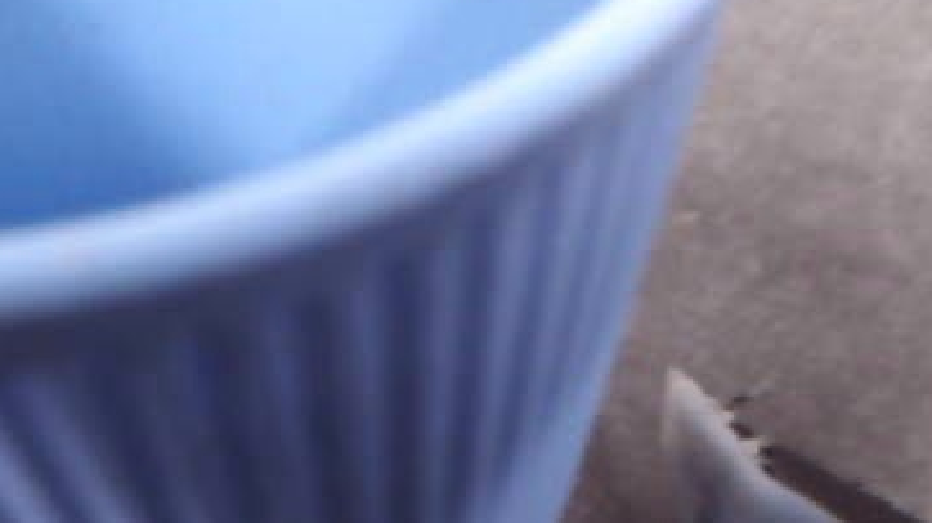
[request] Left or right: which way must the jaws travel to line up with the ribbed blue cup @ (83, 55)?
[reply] I'd say left.
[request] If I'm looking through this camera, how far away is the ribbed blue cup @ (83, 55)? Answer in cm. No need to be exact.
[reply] 12cm or so.
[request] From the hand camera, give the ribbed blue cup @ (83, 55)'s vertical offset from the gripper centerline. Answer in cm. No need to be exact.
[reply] Estimate: 4cm up.
